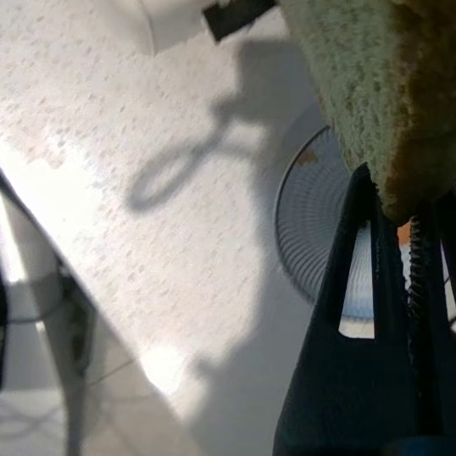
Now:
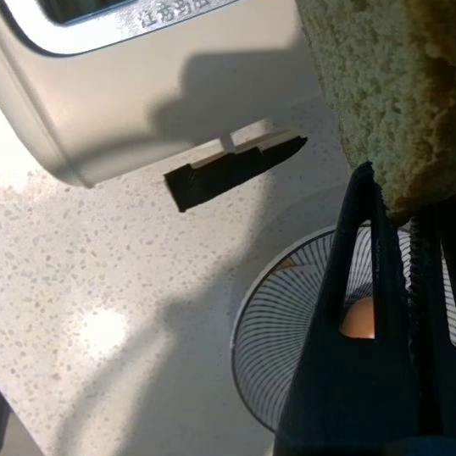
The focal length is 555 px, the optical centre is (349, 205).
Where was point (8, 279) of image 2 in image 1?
[84, 191]
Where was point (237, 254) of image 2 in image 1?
[268, 156]
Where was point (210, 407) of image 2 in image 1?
[266, 299]
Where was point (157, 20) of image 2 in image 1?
out of view
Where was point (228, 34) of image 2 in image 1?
out of view
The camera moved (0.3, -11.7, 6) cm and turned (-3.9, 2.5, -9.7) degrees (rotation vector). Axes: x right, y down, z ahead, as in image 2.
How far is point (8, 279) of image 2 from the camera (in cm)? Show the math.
In image 1: (84, 191)
Lens distortion: small
Corrected for the turn = (84, 191) rotated by (3.9, -2.5, 9.7) degrees = (61, 105)
Disparity in y = 105 - 279 = -174 px
Pixels from centre = 105 - 205 = -100 px
Depth = (focal length × move down - pixels from centre × move ahead) / disparity = (555 × (-11.7) - (-100) × 6) / (-174) = (-6493.5 - (-600)) / (-174) = -5893.5 / (-174) = 33.9 cm
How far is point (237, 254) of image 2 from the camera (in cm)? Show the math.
In image 1: (268, 156)
Lens distortion: small
Corrected for the turn = (268, 156) rotated by (3.9, -2.5, 9.7) degrees = (255, 102)
Disparity in y = 102 - 254 = -152 px
Pixels from centre = 102 - 205 = -103 px
Depth = (focal length × move down - pixels from centre × move ahead) / disparity = (555 × (-11.7) - (-103) × 6) / (-152) = (-6493.5 - (-618)) / (-152) = -5875.5 / (-152) = 38.7 cm
